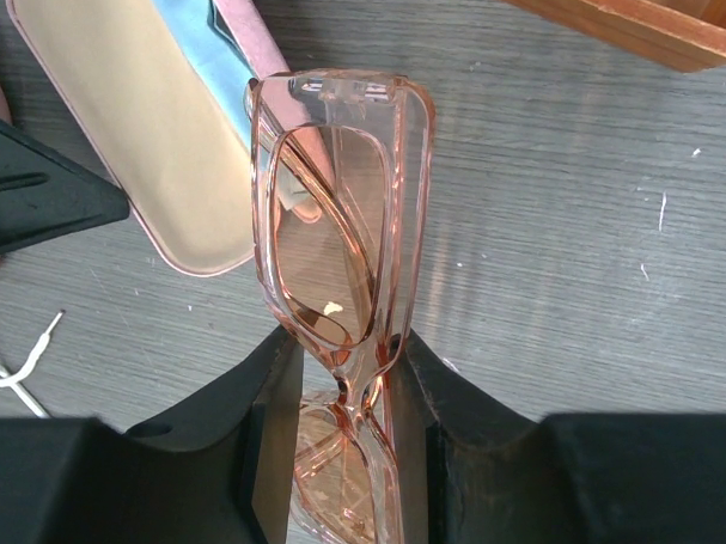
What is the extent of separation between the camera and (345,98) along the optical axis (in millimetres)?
122

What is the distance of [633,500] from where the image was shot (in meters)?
0.031

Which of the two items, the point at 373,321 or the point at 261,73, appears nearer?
the point at 373,321

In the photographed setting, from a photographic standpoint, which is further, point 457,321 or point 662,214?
point 457,321

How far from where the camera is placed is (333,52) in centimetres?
22.9

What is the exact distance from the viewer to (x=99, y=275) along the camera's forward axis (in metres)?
0.295

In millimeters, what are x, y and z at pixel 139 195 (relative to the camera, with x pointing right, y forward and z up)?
(-104, 237, 35)

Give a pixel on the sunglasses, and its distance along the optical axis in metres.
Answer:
(340, 237), 0.131 metres

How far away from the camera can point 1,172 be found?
0.625ft

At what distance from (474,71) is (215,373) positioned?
0.207 metres

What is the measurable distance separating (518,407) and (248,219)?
0.159 meters

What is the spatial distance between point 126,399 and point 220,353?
7.9cm

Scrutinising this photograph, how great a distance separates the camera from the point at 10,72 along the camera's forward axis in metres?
0.273

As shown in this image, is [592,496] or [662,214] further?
[662,214]

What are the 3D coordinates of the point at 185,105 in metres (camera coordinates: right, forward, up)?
(-0.081, 0.234, 0.076)

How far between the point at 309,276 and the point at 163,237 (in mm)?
140

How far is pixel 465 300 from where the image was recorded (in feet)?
0.801

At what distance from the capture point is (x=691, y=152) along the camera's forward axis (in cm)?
20.5
